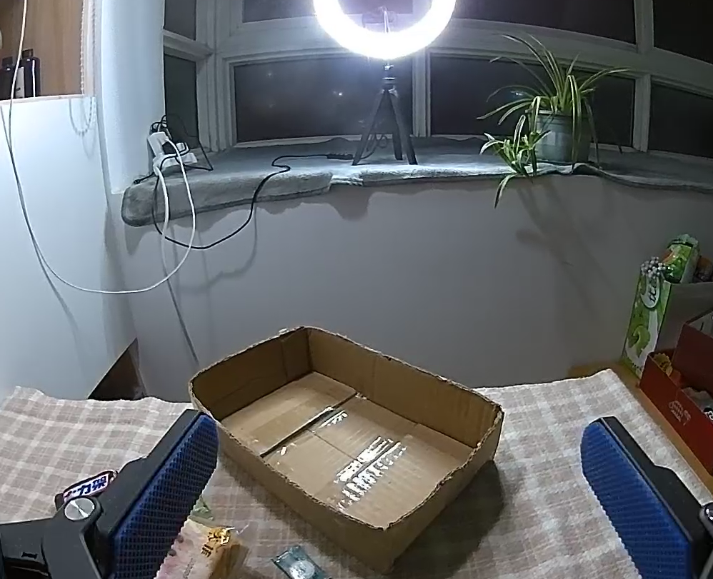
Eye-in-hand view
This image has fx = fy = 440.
Q1. How far is the potted plant at (551,119) from where the picture was taken in mm? No need to be exact.
A1. approx. 670 millimeters

Q2. How far is the green carton at (654,305) from where the picture was taken in mm? No need to be exact.
A2. approx. 756 millimeters

Q3. How far is the tripod at (389,88) from where the picture was taken in mm? No need to be exact.
A3. approx. 763 millimeters

Q4. How far is the bagged bread slice at (193,569) from where the picture was taken in mm? No need to be exact.
A4. approx. 220 millimeters

